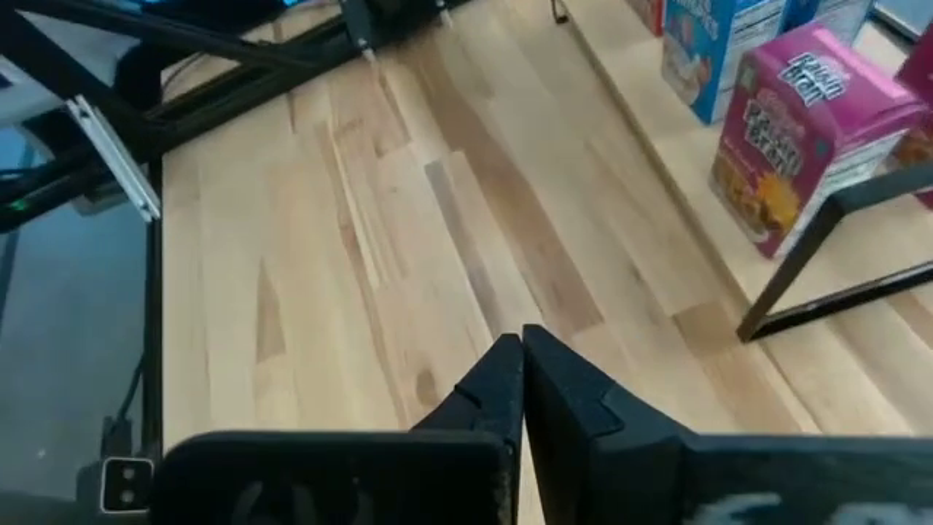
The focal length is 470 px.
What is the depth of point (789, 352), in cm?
33.8
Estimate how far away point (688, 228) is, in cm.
39.8
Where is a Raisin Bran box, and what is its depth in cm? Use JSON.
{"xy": [821, 117], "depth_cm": 22.7}
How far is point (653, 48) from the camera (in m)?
0.43
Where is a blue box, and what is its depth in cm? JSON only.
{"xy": [715, 28], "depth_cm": 31.7}
